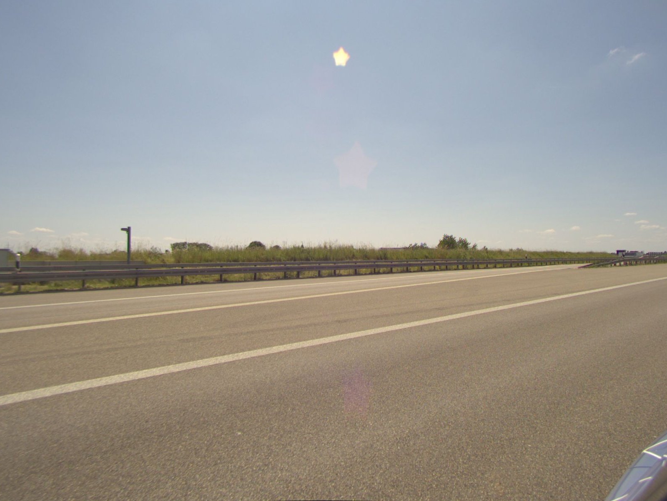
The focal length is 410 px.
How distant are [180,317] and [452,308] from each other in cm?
623

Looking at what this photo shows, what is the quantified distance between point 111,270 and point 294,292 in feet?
35.0

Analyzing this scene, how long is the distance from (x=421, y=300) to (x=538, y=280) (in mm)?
9976

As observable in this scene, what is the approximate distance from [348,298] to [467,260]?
2826 cm

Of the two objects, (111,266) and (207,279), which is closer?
(111,266)

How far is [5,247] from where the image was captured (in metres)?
17.3

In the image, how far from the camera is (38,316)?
27.6 ft

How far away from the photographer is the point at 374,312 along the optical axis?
9.38 meters

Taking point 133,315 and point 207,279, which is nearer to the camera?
point 133,315

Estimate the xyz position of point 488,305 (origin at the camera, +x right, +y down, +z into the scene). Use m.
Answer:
(3.94, 1.35, 10.65)

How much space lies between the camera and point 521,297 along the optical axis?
495 inches

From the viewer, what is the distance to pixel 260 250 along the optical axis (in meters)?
25.3

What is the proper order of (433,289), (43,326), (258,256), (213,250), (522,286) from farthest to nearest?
1. (258,256)
2. (213,250)
3. (522,286)
4. (433,289)
5. (43,326)

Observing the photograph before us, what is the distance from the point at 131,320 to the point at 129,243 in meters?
15.4

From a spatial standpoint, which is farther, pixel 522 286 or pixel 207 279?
pixel 207 279

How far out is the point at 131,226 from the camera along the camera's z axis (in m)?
19.0

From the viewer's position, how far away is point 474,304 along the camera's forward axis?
11015 mm

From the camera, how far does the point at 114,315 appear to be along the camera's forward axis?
861 centimetres

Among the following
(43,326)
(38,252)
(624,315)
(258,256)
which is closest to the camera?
(43,326)

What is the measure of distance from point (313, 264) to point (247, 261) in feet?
14.5

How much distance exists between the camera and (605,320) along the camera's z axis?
28.3 ft

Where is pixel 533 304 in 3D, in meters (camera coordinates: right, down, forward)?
(5.23, 1.35, 10.96)

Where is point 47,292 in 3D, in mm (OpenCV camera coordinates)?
(-10072, 1406, 14363)
